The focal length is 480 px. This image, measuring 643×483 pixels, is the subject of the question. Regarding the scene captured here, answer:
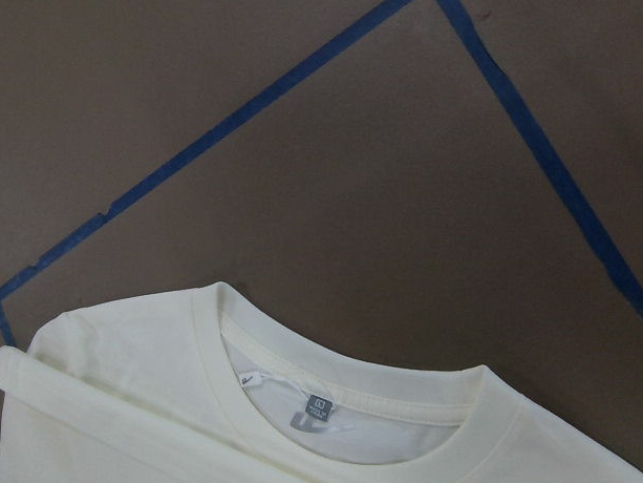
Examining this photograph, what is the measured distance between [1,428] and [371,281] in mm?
315

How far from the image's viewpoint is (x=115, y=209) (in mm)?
335

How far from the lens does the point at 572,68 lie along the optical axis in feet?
0.806

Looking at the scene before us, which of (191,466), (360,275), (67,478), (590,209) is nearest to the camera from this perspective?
(590,209)

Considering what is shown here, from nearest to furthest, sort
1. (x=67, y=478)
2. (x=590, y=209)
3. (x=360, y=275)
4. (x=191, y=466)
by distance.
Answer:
(x=590, y=209)
(x=360, y=275)
(x=191, y=466)
(x=67, y=478)

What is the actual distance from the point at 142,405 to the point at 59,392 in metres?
0.073

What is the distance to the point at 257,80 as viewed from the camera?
1.003 feet

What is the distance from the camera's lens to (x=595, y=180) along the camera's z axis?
24.1cm

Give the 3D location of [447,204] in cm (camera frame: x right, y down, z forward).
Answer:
(6.9, -2.0, 26.5)

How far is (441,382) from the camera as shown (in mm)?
263

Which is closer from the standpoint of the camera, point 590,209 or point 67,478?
point 590,209

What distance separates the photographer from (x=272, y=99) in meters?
0.302

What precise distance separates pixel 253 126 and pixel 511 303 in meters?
0.184

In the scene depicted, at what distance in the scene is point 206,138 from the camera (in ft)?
1.034

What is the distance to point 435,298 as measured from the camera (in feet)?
0.874

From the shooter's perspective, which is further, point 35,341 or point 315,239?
point 35,341

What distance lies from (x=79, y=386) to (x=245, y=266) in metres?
0.160

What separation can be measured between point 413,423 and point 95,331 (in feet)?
0.740

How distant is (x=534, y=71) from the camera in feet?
0.825

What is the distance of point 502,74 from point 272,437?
0.246 metres

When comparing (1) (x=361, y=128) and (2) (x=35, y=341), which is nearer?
(1) (x=361, y=128)

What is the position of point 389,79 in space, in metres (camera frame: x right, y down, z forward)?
(0.039, -0.093, 0.278)

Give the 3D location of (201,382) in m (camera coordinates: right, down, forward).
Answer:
(-0.077, 0.091, 0.312)
